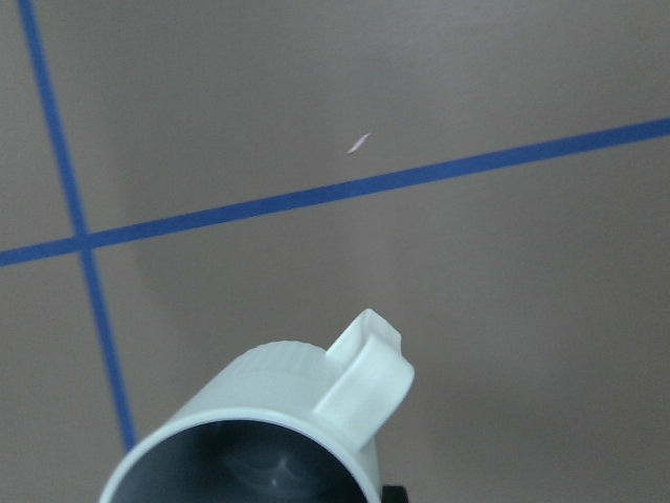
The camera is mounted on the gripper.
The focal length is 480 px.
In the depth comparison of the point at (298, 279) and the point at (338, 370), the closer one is the point at (338, 370).
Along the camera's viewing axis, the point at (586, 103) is 278 mm out.
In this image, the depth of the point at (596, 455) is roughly 291 mm.
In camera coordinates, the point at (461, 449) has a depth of 300 mm.
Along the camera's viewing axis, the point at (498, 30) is 281 mm out.
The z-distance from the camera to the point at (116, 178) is 311 mm.
